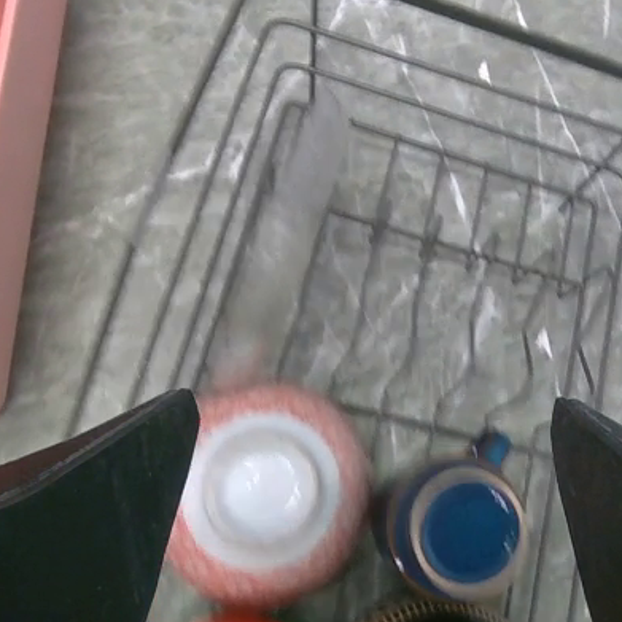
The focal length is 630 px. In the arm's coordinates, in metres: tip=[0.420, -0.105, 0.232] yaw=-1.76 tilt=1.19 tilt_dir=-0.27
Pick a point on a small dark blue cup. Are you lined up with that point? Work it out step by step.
Small dark blue cup: pixel (450, 522)
Where the gripper would land if it went straight down: (321, 463)
Error right in the picture ≈ 0.053 m
Error up in the picture ≈ -0.025 m
Picture right, in the arm's axes = (cos(yaw), sin(yaw)) = (cos(-1.76), sin(-1.76)) = (-0.188, -0.982)
Picture up, in the arm's axes = (-sin(yaw), cos(yaw)) = (0.982, -0.188)
Move = error right · picture right + error up · picture up = 0.053 · (-0.188, -0.982) + (-0.025) · (0.982, -0.188) = (-0.035, -0.047) m
Target = tip + move = (0.420, -0.105) + (-0.035, -0.047) = (0.385, -0.152) m
Length of the move = √((-0.035)² + (-0.047)²) = 0.059 m
Lined up (within 0.02 m)? 0.059 ≥ 0.02, so no
